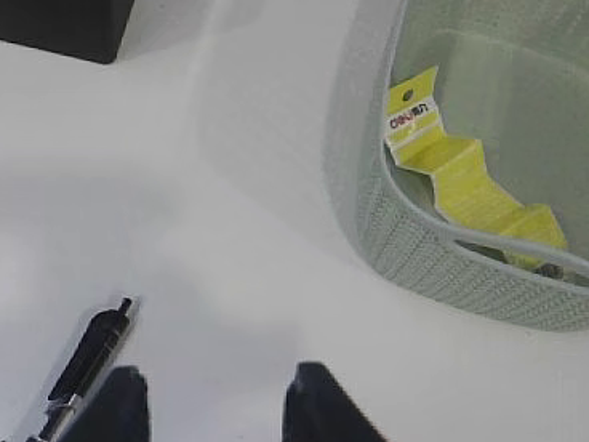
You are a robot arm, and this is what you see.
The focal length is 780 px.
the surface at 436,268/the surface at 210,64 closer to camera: the surface at 436,268
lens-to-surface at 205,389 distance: 0.361 m
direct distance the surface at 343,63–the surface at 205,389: 0.209 m
